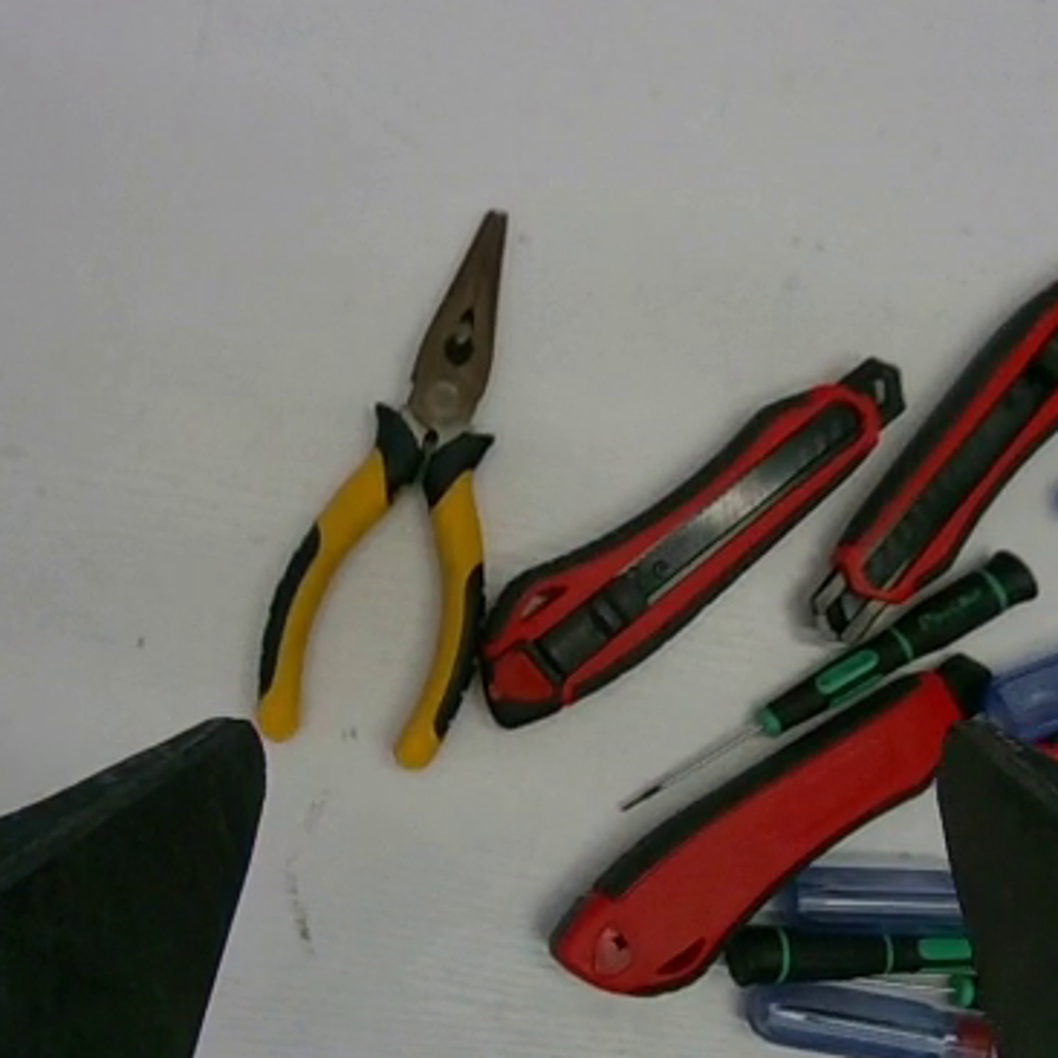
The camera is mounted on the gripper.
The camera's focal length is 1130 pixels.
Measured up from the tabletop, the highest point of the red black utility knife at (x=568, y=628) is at 2 centimetres.
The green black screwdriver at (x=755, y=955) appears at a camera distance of 33 centimetres.
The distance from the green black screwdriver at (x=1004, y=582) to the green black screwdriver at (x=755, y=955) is 14 centimetres.
